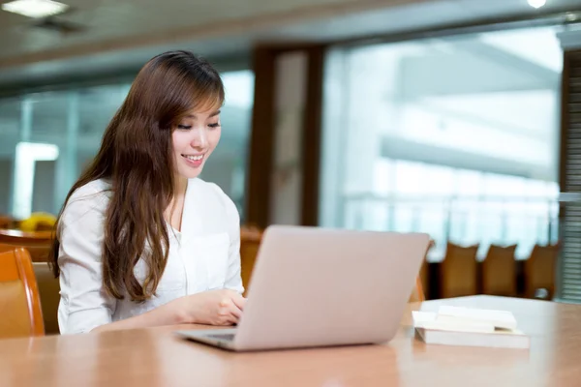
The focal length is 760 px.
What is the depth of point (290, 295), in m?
1.090
